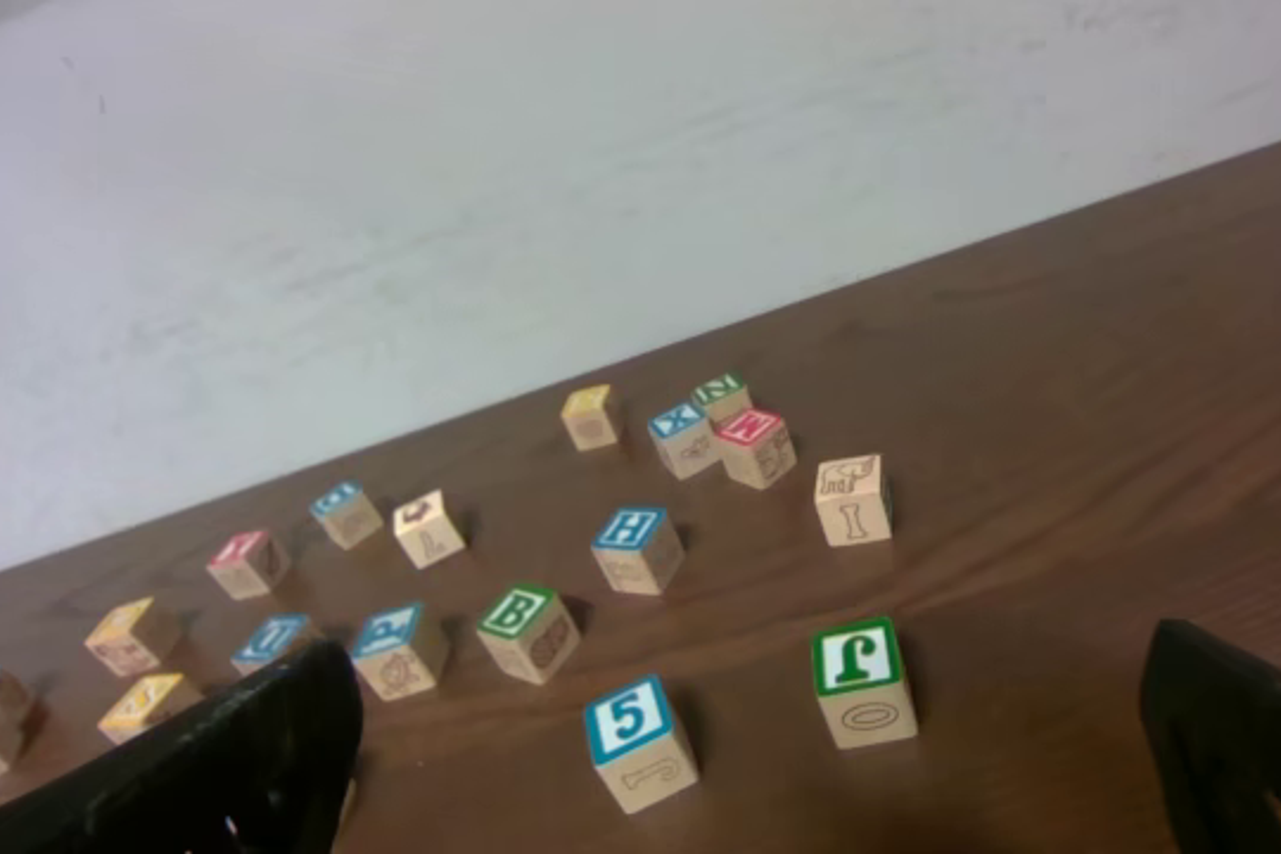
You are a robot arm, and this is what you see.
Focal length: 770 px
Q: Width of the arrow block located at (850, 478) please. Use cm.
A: Approx. 3.2 cm
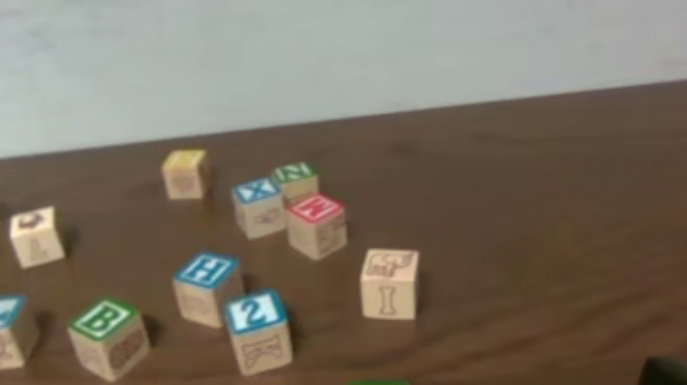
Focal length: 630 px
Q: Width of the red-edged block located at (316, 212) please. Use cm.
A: Approx. 3.9 cm
